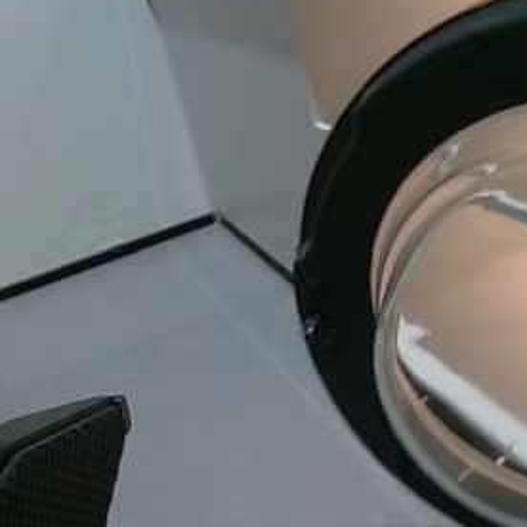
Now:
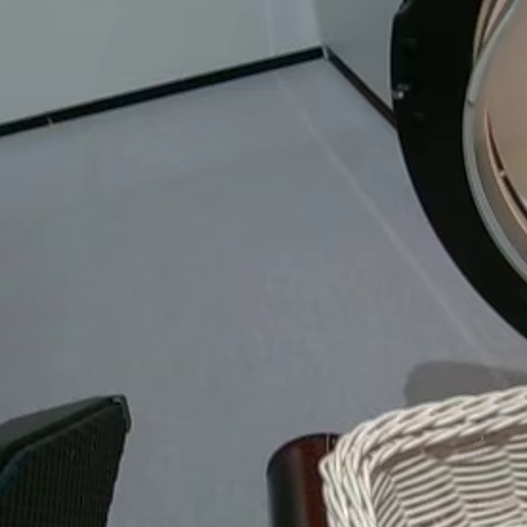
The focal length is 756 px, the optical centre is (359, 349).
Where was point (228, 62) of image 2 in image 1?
[121, 238]
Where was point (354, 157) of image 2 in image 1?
[258, 322]
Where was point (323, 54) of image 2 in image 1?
[215, 219]
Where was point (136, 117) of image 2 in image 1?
[34, 304]
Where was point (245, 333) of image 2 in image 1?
[175, 525]
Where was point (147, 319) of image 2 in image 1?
hidden
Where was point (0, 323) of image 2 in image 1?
out of view
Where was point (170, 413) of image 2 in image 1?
out of view
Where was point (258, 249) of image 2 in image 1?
[177, 431]
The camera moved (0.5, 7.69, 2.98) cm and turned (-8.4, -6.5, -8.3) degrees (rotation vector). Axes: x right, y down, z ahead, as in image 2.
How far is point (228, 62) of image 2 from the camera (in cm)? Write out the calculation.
In image 1: (121, 238)
Lens distortion: small
Without the rotation = (121, 238) rotated by (8.4, 6.5, 8.3) degrees = (232, 99)
Parallax in y = 99 - 62 = 37 px
Pixels from centre = 99 - 349 = -250 px
Depth = (focal length * move down - pixels from centre * move ahead) / parallax = (756 * 7.69 - (-250) * 2.98) / 37 = (5813.64 - (-745)) / 37 = 6558.64 / 37 = 177.3 cm
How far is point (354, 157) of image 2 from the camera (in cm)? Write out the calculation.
In image 1: (258, 322)
Lens distortion: small
Without the rotation = (258, 322) rotated by (8.4, 6.5, 8.3) degrees = (356, 202)
Parallax in y = 202 - 157 = 45 px
Pixels from centre = 202 - 349 = -147 px
Depth = (focal length * move down - pixels from centre * move ahead) / parallax = (756 * 7.69 - (-147) * 2.98) / 45 = (5813.64 - (-438.06)) / 45 = 6251.7 / 45 = 138.9 cm
